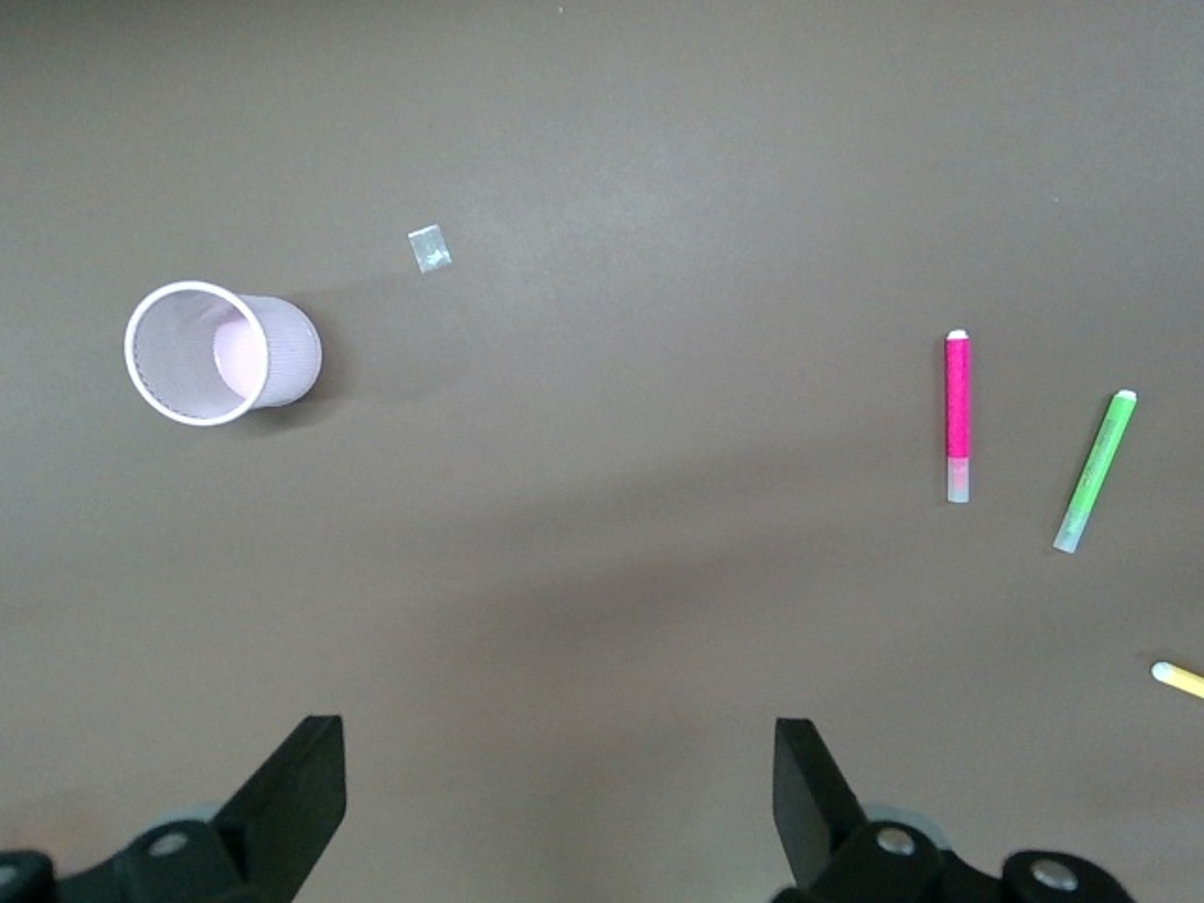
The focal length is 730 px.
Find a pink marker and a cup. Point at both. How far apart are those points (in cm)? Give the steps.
Pink marker: at (954, 343), depth ≈ 53.6 cm
Cup: at (215, 356), depth ≈ 51.7 cm
Gap in the image plane ≈ 53.6 cm
Depth gap = 53.6 − 51.7 = 1.9 cm
Distance = √(gap in the image plane² + depth gap²) = √(53.6² + 1.9²) = 53.6 cm
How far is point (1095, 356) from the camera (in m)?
0.55
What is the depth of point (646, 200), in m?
0.52
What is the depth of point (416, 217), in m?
0.52
